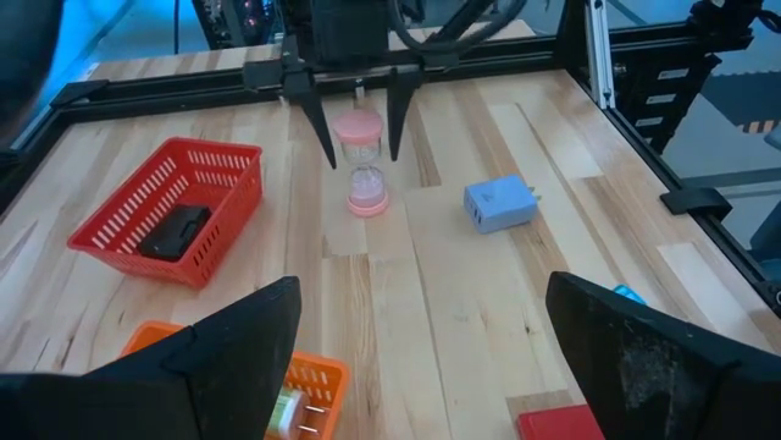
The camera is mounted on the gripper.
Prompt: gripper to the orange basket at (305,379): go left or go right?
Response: Left

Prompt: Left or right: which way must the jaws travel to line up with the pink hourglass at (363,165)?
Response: Left

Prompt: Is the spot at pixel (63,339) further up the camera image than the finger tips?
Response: No

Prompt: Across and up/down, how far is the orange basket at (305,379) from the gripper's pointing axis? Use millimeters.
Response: Left by 69 millimeters, then down by 131 millimeters

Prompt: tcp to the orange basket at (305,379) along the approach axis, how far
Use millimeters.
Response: About 114 millimeters

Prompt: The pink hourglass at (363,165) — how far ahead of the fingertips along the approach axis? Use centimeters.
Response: About 27.3 centimeters

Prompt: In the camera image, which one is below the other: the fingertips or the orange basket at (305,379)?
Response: The orange basket at (305,379)

